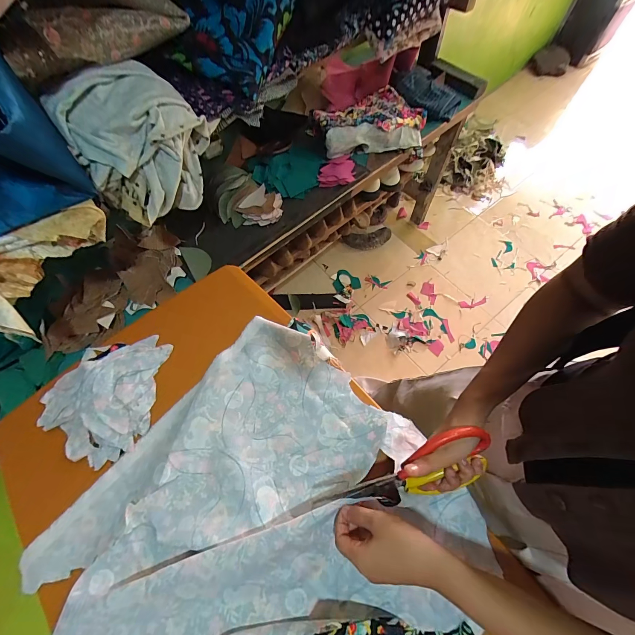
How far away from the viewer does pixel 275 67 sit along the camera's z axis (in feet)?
1.74

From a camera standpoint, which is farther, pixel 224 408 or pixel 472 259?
pixel 472 259

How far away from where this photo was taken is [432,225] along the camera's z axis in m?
1.46

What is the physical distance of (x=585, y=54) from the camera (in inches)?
66.37

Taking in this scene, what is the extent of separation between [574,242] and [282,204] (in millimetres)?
1349

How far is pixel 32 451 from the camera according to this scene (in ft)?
1.48

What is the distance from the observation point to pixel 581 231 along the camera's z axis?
4.480 ft

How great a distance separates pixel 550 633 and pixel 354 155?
2.985 feet

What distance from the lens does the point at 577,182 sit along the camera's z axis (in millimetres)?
1462

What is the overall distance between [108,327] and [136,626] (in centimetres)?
48.3

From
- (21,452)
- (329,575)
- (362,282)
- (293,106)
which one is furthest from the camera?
(362,282)

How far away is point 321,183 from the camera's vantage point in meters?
0.79

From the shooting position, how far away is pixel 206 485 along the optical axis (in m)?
0.42

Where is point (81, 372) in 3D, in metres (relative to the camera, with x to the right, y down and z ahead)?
(-0.381, 0.089, 0.497)

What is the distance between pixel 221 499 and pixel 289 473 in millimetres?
96

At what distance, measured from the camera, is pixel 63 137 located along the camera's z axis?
0.42 meters

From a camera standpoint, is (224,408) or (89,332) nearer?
(224,408)

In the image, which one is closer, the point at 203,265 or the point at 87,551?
the point at 87,551

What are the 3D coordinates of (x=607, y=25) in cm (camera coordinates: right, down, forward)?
(150.3, -151.2, 159.8)

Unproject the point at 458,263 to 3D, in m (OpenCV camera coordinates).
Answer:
(0.626, -0.240, 1.371)

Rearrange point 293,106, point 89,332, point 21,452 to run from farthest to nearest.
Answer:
point 293,106 > point 89,332 > point 21,452

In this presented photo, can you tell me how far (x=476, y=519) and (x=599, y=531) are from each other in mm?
203

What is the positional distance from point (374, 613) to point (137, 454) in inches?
14.75
